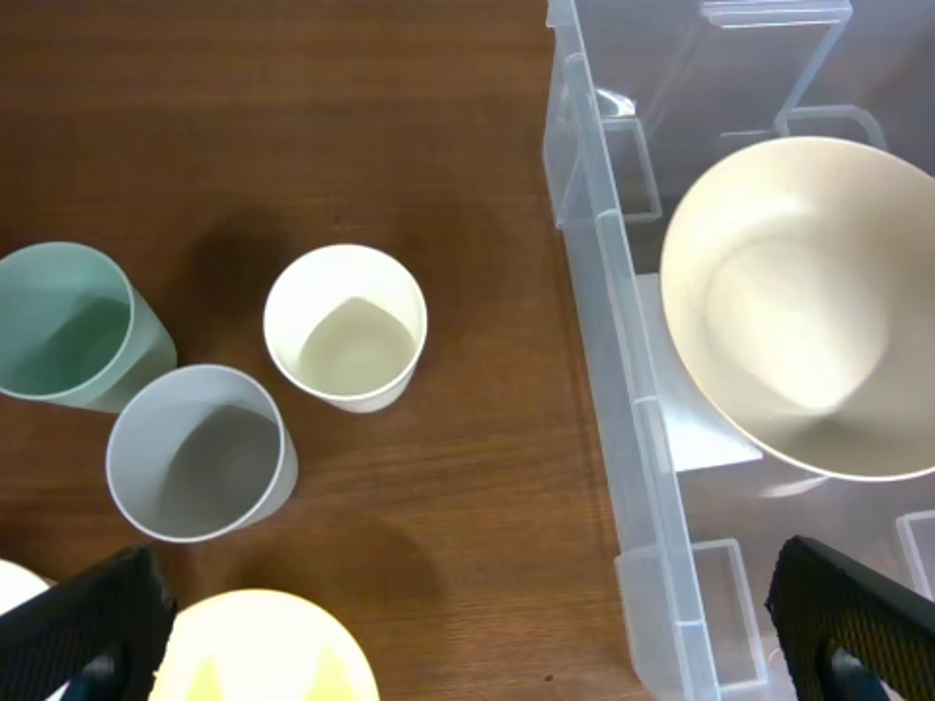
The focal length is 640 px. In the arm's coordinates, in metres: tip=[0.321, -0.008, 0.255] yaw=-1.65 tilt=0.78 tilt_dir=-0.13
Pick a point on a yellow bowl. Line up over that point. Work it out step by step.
Yellow bowl: pixel (840, 300)
Where the gripper would land: (450, 567)
Offset right in the picture ≈ 0.234 m
Offset up in the picture ≈ 0.156 m
Picture right, in the arm's axes = (cos(yaw), sin(yaw)) = (cos(-1.65), sin(-1.65)) = (-0.079, -0.997)
Picture up, in the arm's axes = (-sin(yaw), cos(yaw)) = (0.997, -0.079)
Move = offset right * picture right + offset up * picture up = 0.234 * (-0.079, -0.997) + 0.156 * (0.997, -0.079) = (0.137, -0.246) m
Target = tip + move = (0.321, -0.008) + (0.137, -0.246) = (0.458, -0.254) m
Distance to move = sqrt(0.137^2 + (-0.246)^2) = 0.282 m
Lined up before the move (within 0.02 m)? 0.282 >= 0.02, so no
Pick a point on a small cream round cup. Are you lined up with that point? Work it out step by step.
Small cream round cup: pixel (199, 446)
Where the gripper would land: (450, 567)
Offset right in the picture ≈ -0.138 m
Offset up in the picture ≈ 0.061 m
Picture right, in the arm's axes = (cos(yaw), sin(yaw)) = (cos(-1.65), sin(-1.65)) = (-0.079, -0.997)
Picture up, in the arm's axes = (-sin(yaw), cos(yaw)) = (0.997, -0.079)
Move = offset right * picture right + offset up * picture up = -0.138 * (-0.079, -0.997) + 0.061 * (0.997, -0.079) = (0.072, 0.133) m
Target = tip + move = (0.321, -0.008) + (0.072, 0.133) = (0.393, 0.125) m
Distance to move = sqrt(0.072^2 + 0.133^2) = 0.151 m
Lined up (within 0.02 m)? 0.151 >= 0.02, so no
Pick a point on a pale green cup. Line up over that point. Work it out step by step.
Pale green cup: pixel (67, 341)
Where the gripper would land: (450, 567)
Offset right in the picture ≈ -0.216 m
Offset up in the picture ≈ 0.116 m
Picture right, in the arm's axes = (cos(yaw), sin(yaw)) = (cos(-1.65), sin(-1.65)) = (-0.079, -0.997)
Picture up, in the arm's axes = (-sin(yaw), cos(yaw)) = (0.997, -0.079)
Move = offset right * picture right + offset up * picture up = -0.216 * (-0.079, -0.997) + 0.116 * (0.997, -0.079) = (0.133, 0.206) m
Target = tip + move = (0.321, -0.008) + (0.133, 0.206) = (0.454, 0.198) m
Distance to move = sqrt(0.133^2 + 0.206^2) = 0.245 m
Lined up before the move (within 0.02 m)? 0.245 >= 0.02, so no
